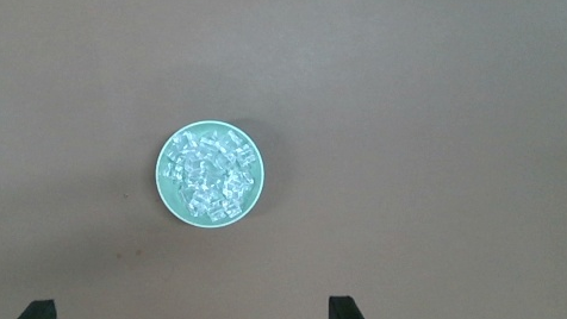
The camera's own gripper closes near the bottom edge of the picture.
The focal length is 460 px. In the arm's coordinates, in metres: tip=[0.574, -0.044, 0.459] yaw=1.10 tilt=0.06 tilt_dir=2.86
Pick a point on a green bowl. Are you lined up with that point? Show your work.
Green bowl: pixel (167, 189)
Spot straight below the gripper: (216, 167)
Error right in the image ≈ -0.062 m
Error up in the image ≈ -0.028 m
Image right, in the arm's axes = (cos(yaw), sin(yaw)) = (cos(1.10), sin(1.10)) = (0.454, 0.891)
Image up, in the arm's axes = (-sin(yaw), cos(yaw)) = (-0.891, 0.454)
Move = error right · image right + error up · image up = -0.062 · (0.454, 0.891) + (-0.028) · (-0.891, 0.454) = (-0.003, -0.068) m
Goal = tip + move = (0.574, -0.044) + (-0.003, -0.068) = (0.571, -0.112) m
Length of the move = √((-0.003)² + (-0.068)²) = 0.068 m
Lined up (within 0.02 m)? 0.068 ≥ 0.02, so no
